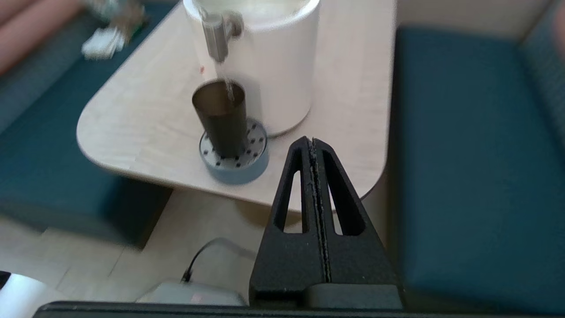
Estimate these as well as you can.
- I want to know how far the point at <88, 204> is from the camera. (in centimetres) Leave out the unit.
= 82.4
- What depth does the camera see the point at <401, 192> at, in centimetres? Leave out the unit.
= 87.1
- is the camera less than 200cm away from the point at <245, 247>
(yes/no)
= Yes
